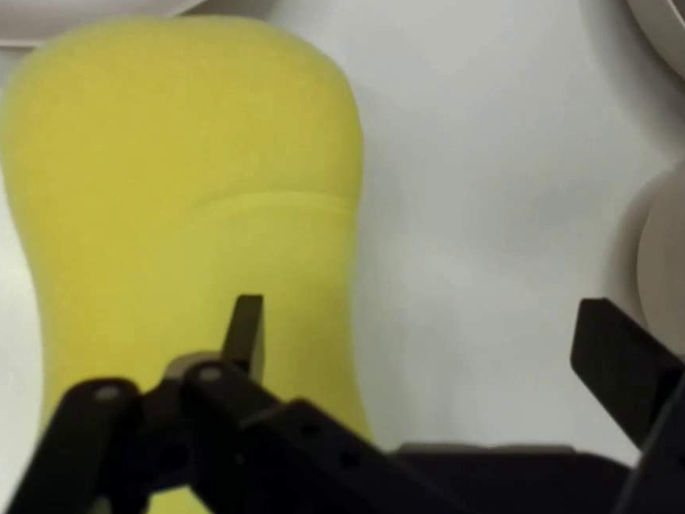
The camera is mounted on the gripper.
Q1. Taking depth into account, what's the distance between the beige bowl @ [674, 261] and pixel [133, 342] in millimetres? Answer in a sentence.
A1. Between the beige bowl @ [674, 261] and pixel [133, 342], the distance is 230 mm.

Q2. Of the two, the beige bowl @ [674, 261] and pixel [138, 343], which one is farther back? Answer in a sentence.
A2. From the camera's viewpoint, the farther of the beige bowl @ [674, 261] and pixel [138, 343] is the beige bowl @ [674, 261].

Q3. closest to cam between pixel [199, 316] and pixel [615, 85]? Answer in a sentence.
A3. Between pixel [199, 316] and pixel [615, 85], the one that comes first in depth is pixel [199, 316].

